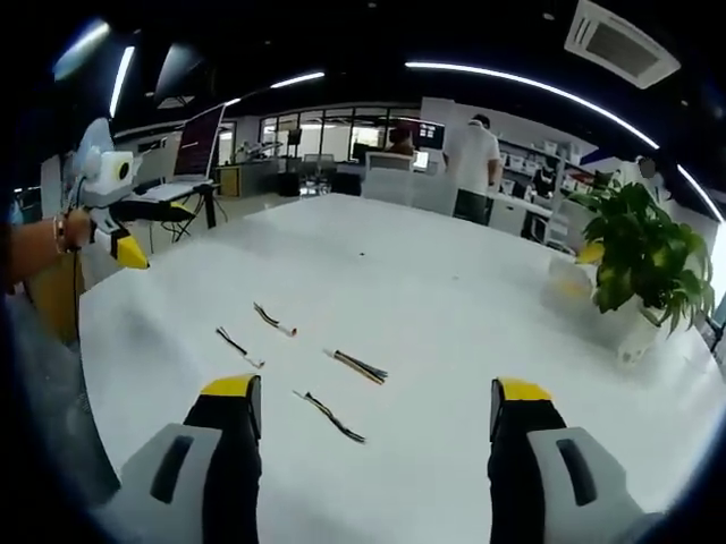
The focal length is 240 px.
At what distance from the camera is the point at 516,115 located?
12.816 feet

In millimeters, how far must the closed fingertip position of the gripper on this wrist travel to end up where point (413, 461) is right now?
121

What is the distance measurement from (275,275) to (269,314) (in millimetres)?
112

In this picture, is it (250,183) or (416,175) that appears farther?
(250,183)

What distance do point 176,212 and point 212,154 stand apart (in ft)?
1.283

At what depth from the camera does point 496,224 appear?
98.96 inches

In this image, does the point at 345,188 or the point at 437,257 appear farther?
the point at 345,188

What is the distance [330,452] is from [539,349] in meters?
0.330

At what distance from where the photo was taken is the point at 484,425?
0.195m

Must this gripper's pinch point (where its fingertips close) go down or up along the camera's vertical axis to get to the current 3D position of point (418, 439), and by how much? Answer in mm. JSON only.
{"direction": "down", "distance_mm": 101}

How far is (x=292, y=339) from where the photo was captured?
0.947 feet

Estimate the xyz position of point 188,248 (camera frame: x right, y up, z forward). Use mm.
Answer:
(-476, 68, 487)

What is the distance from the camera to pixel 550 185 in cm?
308.7

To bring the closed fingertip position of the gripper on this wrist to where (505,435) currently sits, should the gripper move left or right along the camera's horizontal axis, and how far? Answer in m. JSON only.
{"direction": "right", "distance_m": 0.041}

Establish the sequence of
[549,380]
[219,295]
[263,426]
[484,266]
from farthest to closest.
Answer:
[484,266] > [219,295] > [549,380] > [263,426]

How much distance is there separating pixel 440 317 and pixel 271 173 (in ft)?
17.474

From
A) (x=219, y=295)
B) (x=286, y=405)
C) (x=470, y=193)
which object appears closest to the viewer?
(x=286, y=405)

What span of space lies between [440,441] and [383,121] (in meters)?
6.158

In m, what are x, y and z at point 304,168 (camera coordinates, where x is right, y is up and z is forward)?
(-1.537, 2.435, 4.937)

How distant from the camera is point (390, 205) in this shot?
1.025m

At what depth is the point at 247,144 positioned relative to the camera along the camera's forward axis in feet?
14.860

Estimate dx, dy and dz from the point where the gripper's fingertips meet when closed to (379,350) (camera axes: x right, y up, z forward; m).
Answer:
(-0.002, -0.039, 0.161)

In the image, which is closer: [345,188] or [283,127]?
[345,188]

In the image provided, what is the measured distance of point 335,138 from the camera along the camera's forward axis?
210.18 inches

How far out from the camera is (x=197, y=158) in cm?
53.0

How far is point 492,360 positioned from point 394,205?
885 mm

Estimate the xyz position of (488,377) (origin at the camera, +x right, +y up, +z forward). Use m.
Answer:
(0.145, -0.129, 0.254)
